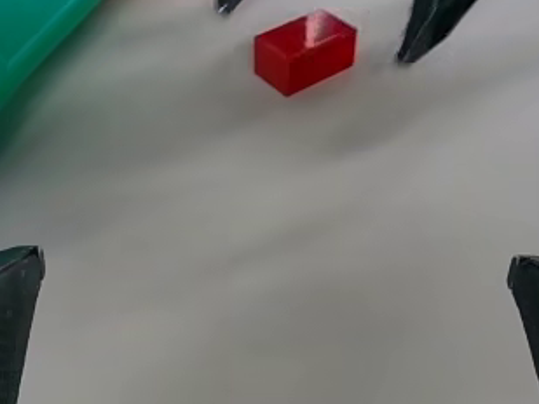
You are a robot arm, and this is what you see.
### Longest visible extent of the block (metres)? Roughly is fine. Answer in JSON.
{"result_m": 0.04}

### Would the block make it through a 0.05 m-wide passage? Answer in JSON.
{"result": true}

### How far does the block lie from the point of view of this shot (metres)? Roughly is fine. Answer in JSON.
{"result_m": 0.23}

